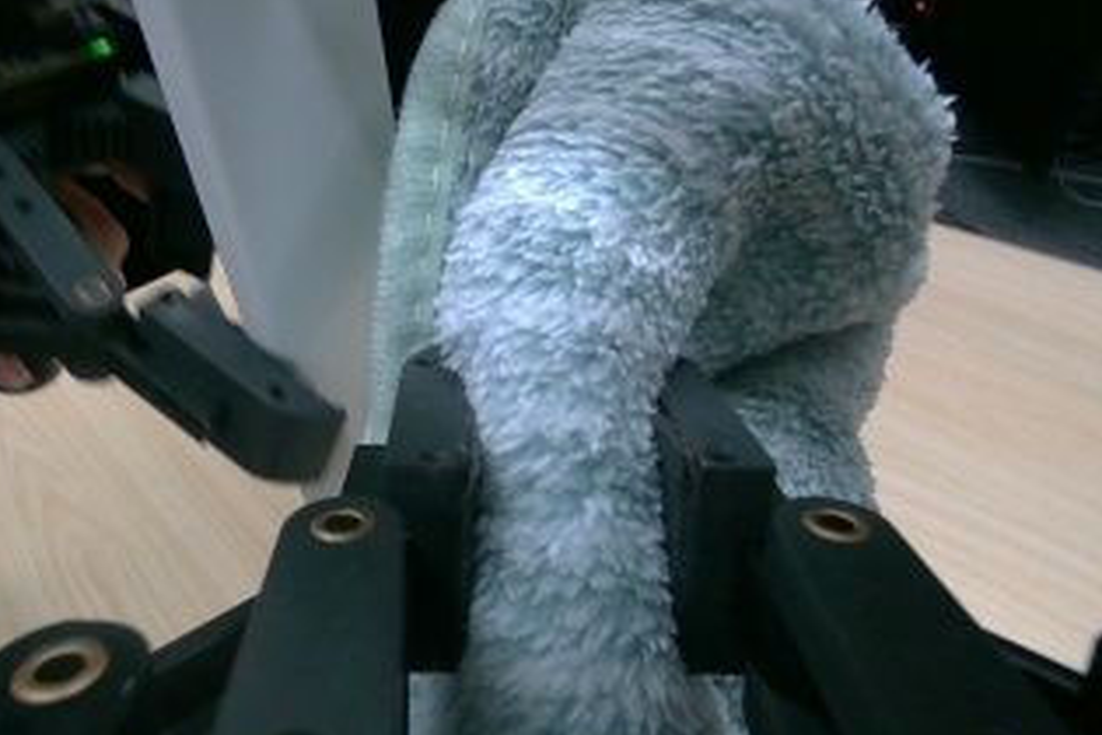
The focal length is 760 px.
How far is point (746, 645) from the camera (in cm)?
7.4
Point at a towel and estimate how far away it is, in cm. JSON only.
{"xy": [680, 197], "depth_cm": 9.0}
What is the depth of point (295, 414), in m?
0.124
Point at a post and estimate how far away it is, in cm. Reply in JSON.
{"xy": [260, 145], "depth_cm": 13.8}
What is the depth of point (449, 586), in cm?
7.4
